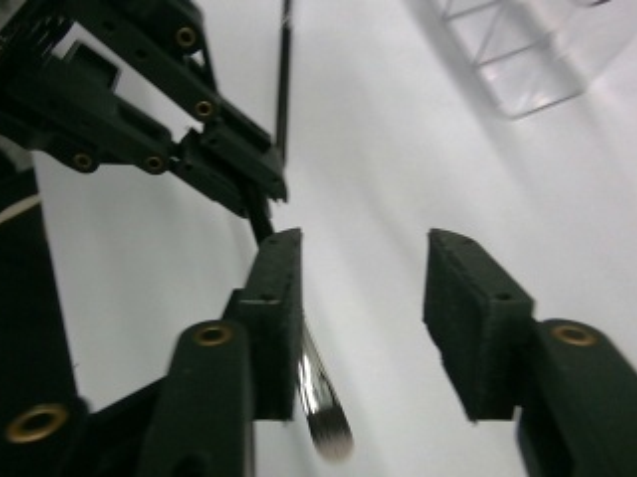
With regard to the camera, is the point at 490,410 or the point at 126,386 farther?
the point at 126,386

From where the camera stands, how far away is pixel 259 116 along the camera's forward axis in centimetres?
26.5

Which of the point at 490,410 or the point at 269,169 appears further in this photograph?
the point at 269,169

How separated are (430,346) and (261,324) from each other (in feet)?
0.535

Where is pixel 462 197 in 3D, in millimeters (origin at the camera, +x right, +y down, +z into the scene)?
(82, -23, 244)

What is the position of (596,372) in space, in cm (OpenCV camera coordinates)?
(3.9, 1.9, 6.0)

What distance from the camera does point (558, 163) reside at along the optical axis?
24.8 centimetres

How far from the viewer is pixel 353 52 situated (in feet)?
0.909

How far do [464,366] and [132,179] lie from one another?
0.227m

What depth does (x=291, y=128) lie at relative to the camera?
10.30 inches

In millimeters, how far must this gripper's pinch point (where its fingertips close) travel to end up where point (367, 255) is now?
124

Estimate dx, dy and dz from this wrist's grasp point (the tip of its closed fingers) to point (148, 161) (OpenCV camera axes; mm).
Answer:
(-71, -35, 40)

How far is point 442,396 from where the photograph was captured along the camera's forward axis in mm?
212

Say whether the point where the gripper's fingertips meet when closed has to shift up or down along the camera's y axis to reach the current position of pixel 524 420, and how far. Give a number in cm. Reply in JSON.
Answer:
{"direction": "down", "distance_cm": 2.2}

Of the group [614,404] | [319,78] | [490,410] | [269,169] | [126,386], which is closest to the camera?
[614,404]

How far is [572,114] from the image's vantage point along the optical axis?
0.847 ft

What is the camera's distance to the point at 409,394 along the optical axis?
213 millimetres

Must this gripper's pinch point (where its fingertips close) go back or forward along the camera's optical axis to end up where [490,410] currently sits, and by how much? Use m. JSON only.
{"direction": "back", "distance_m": 0.034}

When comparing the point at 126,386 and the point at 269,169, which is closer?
the point at 269,169

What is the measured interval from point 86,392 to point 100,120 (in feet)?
0.491

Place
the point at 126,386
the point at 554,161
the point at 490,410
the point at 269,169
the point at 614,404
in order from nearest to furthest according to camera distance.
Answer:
the point at 614,404 < the point at 490,410 < the point at 269,169 < the point at 126,386 < the point at 554,161

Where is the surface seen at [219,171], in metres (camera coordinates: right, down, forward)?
(-0.036, -0.024, 0.159)

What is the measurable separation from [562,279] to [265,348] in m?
0.205

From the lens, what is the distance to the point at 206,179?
0.157m

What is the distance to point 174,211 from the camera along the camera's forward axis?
0.247 meters

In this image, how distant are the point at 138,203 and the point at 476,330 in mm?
220
